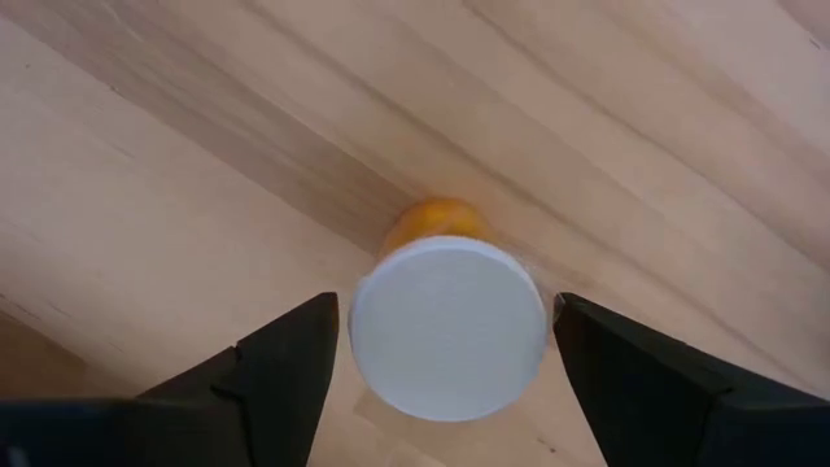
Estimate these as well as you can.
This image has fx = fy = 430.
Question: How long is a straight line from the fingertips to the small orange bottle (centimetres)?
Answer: 1.4 centimetres

